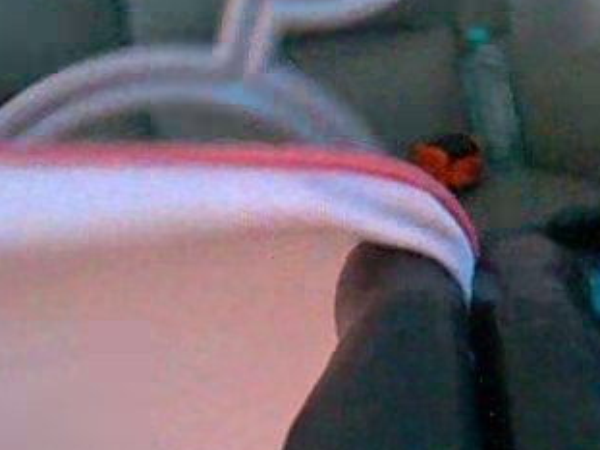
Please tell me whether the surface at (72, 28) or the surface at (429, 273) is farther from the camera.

surface at (72, 28)

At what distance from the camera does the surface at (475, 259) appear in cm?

8.6

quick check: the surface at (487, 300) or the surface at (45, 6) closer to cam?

surface at (487, 300)

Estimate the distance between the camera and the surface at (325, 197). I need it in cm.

8.3

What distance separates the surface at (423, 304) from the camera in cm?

7.1

